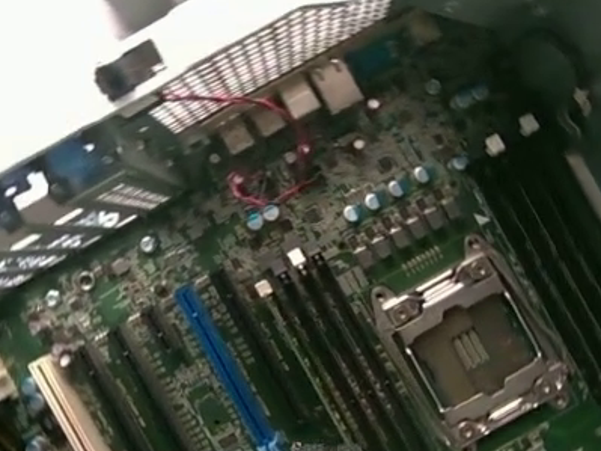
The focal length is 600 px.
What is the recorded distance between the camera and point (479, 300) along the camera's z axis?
1.025 feet

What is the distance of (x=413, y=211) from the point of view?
0.32m

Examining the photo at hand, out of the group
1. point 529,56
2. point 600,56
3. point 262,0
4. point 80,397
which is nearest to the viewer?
point 262,0

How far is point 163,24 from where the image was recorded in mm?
166

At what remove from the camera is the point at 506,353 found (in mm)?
312

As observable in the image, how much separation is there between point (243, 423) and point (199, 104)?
6.63 inches

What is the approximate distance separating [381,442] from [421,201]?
0.425 ft

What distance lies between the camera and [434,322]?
0.31 meters

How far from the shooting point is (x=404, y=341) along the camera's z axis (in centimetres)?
30.7

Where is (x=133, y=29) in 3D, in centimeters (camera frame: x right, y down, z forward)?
(-9.3, -10.9, 33.1)

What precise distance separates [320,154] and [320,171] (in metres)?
0.01

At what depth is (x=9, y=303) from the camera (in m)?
0.32

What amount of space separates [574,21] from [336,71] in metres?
0.11

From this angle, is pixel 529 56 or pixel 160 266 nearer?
pixel 529 56

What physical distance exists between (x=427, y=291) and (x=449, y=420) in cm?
6.8

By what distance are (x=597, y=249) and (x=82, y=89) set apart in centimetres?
26.9

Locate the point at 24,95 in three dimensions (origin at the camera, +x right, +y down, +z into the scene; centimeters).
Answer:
(-15.2, -7.2, 32.7)

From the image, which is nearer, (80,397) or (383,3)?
(383,3)

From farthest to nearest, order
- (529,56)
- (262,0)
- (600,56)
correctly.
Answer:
(529,56) > (600,56) > (262,0)

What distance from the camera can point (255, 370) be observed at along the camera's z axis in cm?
31.5

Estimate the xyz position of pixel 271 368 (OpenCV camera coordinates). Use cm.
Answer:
(-1.5, 7.4, 30.6)

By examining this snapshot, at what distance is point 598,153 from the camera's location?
11.40 inches

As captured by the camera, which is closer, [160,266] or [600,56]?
[600,56]
